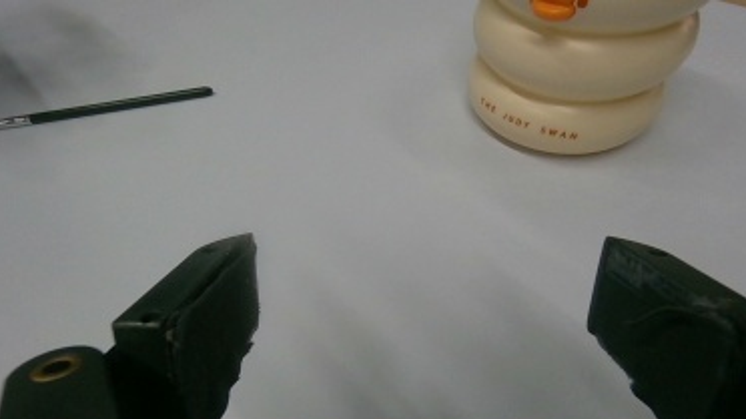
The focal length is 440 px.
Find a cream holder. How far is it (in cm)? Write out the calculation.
Pixel: (566, 79)
Opposite edges: (470, 77), (666, 77)
Size in pixels = 666 - 470 = 196 px
Actual size ≈ 9.2 cm
Depth = focal length × actual size / size in pixels = 440 × 9.2 / 196 = 20.7 cm
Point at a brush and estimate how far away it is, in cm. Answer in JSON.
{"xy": [85, 113], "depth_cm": 28.3}
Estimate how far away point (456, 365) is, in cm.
16.6
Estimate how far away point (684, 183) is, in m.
0.215
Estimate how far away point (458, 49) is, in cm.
30.4
